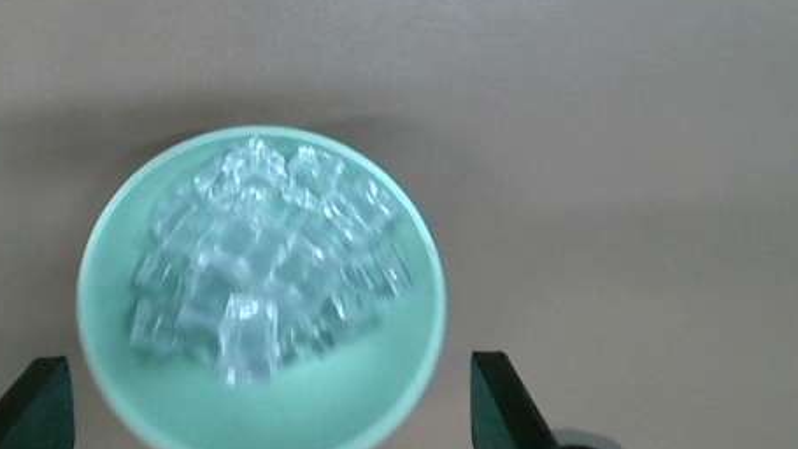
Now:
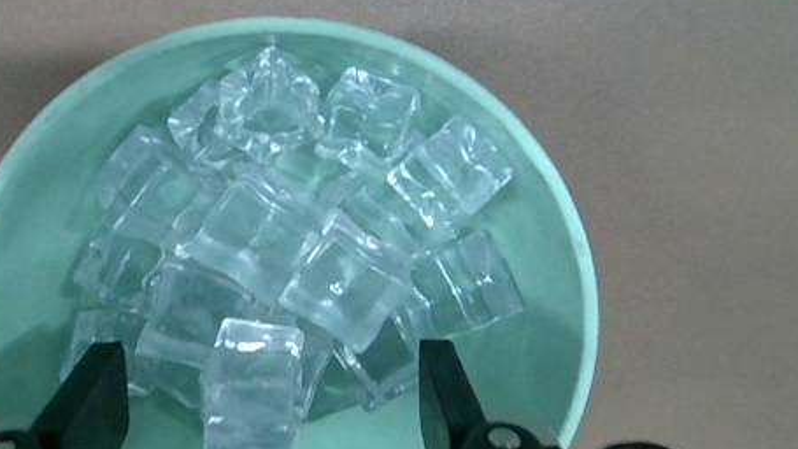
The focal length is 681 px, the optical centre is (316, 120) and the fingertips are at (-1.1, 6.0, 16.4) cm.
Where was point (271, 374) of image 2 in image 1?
[258, 330]
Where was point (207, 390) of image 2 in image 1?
[220, 339]
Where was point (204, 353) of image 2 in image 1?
[217, 322]
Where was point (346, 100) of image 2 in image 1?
[299, 169]
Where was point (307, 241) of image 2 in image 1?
[279, 252]
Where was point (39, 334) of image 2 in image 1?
[117, 313]
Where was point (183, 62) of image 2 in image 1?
[204, 148]
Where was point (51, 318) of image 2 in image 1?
[123, 304]
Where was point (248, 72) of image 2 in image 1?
[242, 151]
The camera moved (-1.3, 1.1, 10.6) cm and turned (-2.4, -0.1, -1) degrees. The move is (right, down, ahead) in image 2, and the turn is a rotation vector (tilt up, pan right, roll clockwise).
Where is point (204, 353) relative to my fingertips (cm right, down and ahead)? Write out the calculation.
Same point in image 1: (217, 322)
Lens distortion: small
With the camera's turn undone = (217, 322) rotated by (2.4, 0.1, 1) degrees = (216, 290)
Disparity in y = 290 - 353 = -63 px
Pixels from centre = 290 - 120 = 170 px
Depth = (focal length · move down - pixels from centre · move ahead) / disparity = (681 · 1.1 - 170 · 10.6) / (-63) = (749.1 - 1802) / (-63) = -1052.9 / (-63) = 16.7 cm
Right of the camera = (x - centre x) · depth / focal length = (204 - 316) · 16.7 / 681 = -2.7 cm
Down from the camera = (y - centre y) · depth / focal length = (353 - 120) · 16.7 / 681 = 5.7 cm
Offset = (right, down, depth) - fingertips = (-2.7, 5.7, 16.7) - (-1.1, 6.0, 16.4) = (-1.6, -0.3, 0.3) cm
If I closed now, would that point be between the fingertips? yes
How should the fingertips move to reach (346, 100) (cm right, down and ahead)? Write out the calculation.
Same point in image 1: (299, 169)
Lens distortion: small
With the camera's turn undone = (299, 169) rotated by (2.4, 0.1, 1) degrees = (300, 140)
Disparity in x = 300 - 346 = -46 px
Pixels from centre = 300 - 316 = -16 px
Depth = (focal length · move right - pixels from centre · move ahead) / disparity = (681 · (-1.3) - (-16) · 10.6) / (-46) = (-885.3 - (-169.6)) / (-46) = -715.7 / (-46) = 15.6 cm
Right of the camera = (x - centre x) · depth / focal length = (346 - 316) · 15.6 / 681 = 0.7 cm
Down from the camera = (y - centre y) · depth / focal length = (100 - 120) · 15.6 / 681 = -0.5 cm
Offset = (right, down, depth) - fingertips = (0.7, -0.5, 15.6) - (-1.1, 6.0, 16.4) = (1.8, -6.5, -0.8) cm
If I closed now, would that point be between the fingertips? no
